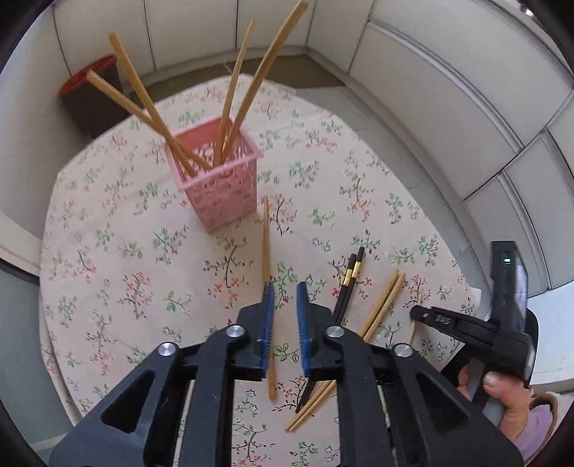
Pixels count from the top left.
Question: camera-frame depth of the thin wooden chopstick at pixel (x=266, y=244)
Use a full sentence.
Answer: From the lens, the thin wooden chopstick at pixel (x=266, y=244) is about 25.8 centimeters away.

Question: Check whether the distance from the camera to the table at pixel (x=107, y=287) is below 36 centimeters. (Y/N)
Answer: Y

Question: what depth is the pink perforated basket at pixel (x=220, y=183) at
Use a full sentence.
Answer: The estimated depth of the pink perforated basket at pixel (x=220, y=183) from the camera is 18.8 centimeters.

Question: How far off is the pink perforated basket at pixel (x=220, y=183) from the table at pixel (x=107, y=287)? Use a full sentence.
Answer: distance from the table at pixel (x=107, y=287) to the pink perforated basket at pixel (x=220, y=183) is roughly 20.3 centimeters

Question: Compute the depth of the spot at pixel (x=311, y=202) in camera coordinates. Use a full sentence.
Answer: The range from the camera to the spot at pixel (x=311, y=202) is 28.8 centimeters.

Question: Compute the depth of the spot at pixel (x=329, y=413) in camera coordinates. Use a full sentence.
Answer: The camera sees the spot at pixel (x=329, y=413) at a depth of 18.8 centimeters.

